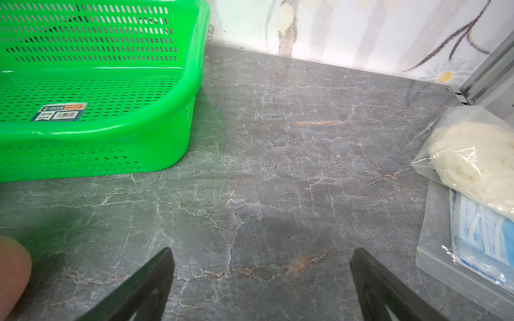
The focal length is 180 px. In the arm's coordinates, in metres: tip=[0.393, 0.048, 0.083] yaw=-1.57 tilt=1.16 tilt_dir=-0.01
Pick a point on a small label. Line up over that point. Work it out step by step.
Small label: at (59, 112)
Going straight down, the gripper lands at: (258, 280)
Offset right in the picture ≈ -0.278 m
Offset up in the picture ≈ 0.177 m
Picture right, in the arm's axes = (cos(yaw), sin(yaw)) = (cos(-1.57), sin(-1.57)) = (0.001, -1.000)
Picture up, in the arm's axes = (-sin(yaw), cos(yaw)) = (1.000, 0.001)
Move = offset right · picture right + offset up · picture up = -0.278 · (0.001, -1.000) + 0.177 · (1.000, 0.001) = (0.177, 0.278) m
New position = tip + move = (0.393, 0.048) + (0.177, 0.278) = (0.570, 0.326) m
Length of the move = √(0.177² + 0.278²) = 0.330 m
Already lined up (within 0.02 m)? 0.330 ≥ 0.02, so no
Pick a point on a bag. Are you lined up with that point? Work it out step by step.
Bag: at (473, 156)
Going straight down, the gripper lands at: (258, 280)
Offset right in the picture ≈ 0.214 m
Offset up in the picture ≈ 0.097 m
Picture right, in the arm's axes = (cos(yaw), sin(yaw)) = (cos(-1.57), sin(-1.57)) = (0.001, -1.000)
Picture up, in the arm's axes = (-sin(yaw), cos(yaw)) = (1.000, 0.001)
Move = offset right · picture right + offset up · picture up = 0.214 · (0.001, -1.000) + 0.097 · (1.000, 0.001) = (0.097, -0.214) m
New position = tip + move = (0.393, 0.048) + (0.097, -0.214) = (0.490, -0.166) m
Length of the move = √(0.097² + (-0.214)²) = 0.235 m
Lined up (within 0.02 m)? 0.235 ≥ 0.02, so no
